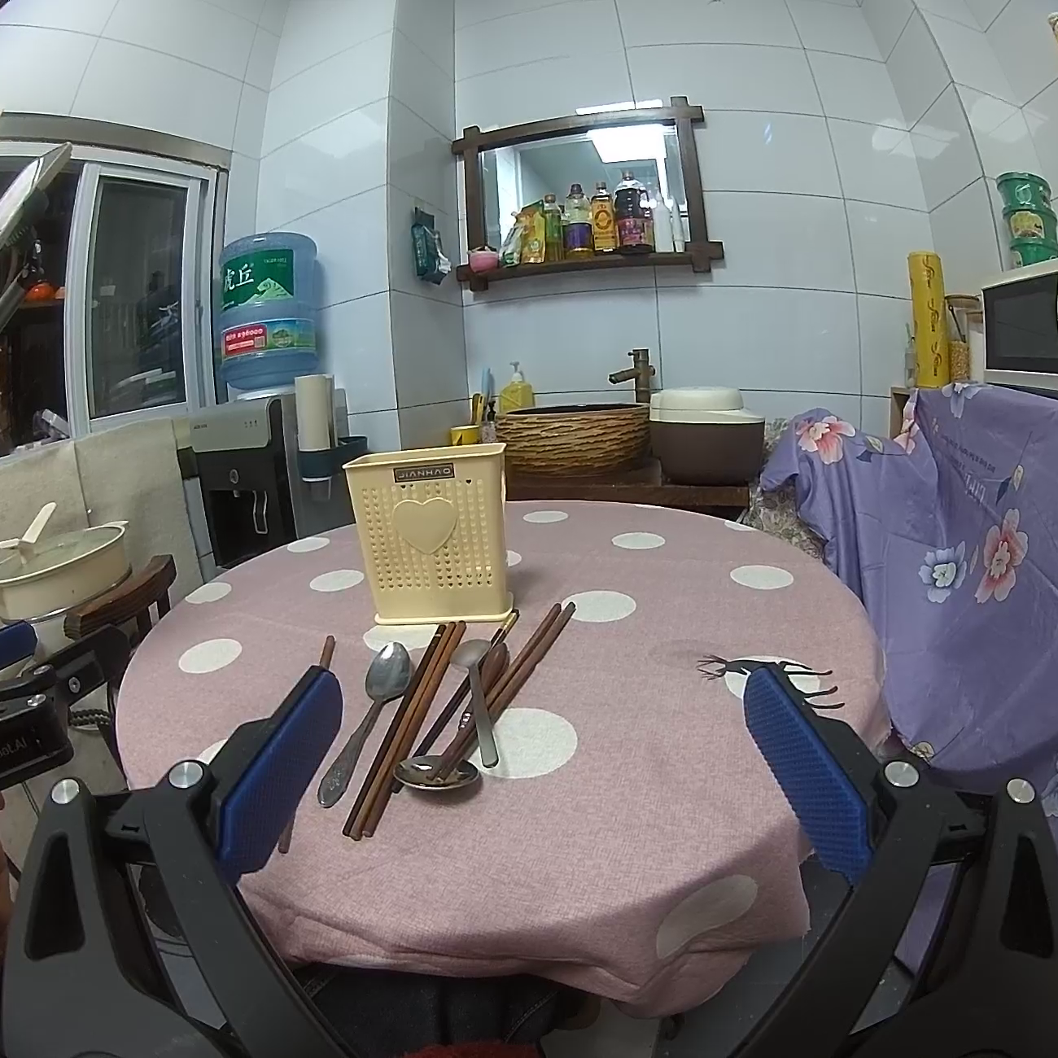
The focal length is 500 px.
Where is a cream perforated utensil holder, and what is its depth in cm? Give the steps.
Position in the image: (431, 537)
Edges: (359, 538), (503, 532)
Apparent size = √((503 − 359)² + (538 − 532)²) = 144 px
True size ≈ 13.1 cm
Distance from the camera = focal length × true size ÷ apparent size = 500 × 13.1 ÷ 144 = 45.5 cm
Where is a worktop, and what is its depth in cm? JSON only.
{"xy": [623, 814], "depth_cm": 22.3}
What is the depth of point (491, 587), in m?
0.45
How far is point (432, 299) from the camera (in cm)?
126.4
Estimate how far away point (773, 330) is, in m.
1.21
